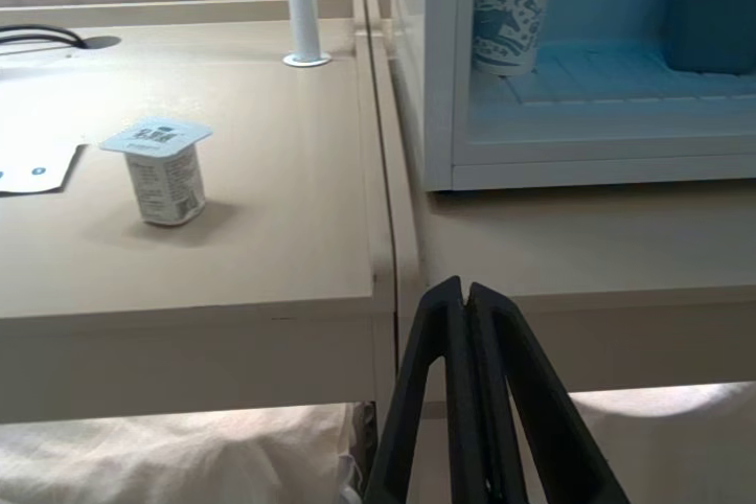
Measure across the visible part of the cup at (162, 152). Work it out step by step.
Actual size ~ 7.9 cm
Edges: (144, 119), (198, 213)
Size in the image = sqrt((198 - 144)**2 + (213 - 119)**2) = 108 px
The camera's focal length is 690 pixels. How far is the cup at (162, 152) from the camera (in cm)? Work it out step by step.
Distance from the camera = focal length * actual size / size in the image = 690 * 7.9 / 108 = 50.5 cm
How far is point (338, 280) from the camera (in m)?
0.460
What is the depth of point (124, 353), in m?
0.460
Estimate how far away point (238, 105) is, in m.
0.716
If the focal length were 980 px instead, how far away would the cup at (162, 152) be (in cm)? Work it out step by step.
Distance from the camera = focal length * actual size / size in the image = 980 * 7.9 / 108 = 71.7 cm
